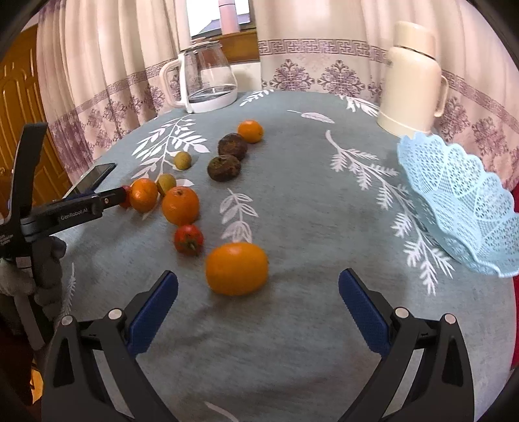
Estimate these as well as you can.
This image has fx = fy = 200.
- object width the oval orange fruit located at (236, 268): 42 mm
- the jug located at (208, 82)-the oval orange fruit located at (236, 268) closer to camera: The oval orange fruit
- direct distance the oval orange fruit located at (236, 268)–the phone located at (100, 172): 358 mm
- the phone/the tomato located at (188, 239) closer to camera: The tomato
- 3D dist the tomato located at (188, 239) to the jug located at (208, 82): 459 mm
